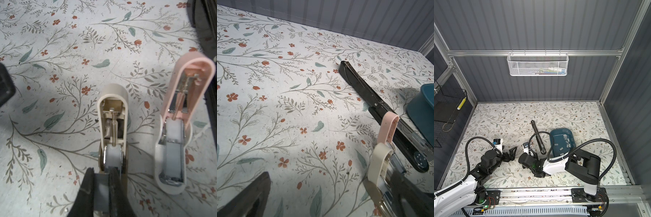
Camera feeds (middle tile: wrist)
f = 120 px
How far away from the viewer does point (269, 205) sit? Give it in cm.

~14.4 cm.

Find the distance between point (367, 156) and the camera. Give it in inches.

~8.4 in.

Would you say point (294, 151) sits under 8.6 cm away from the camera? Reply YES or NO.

NO.

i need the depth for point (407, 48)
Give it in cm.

~68.9 cm.

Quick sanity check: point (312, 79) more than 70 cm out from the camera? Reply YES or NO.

NO.

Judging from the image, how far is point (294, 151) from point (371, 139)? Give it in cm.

~14.6 cm.

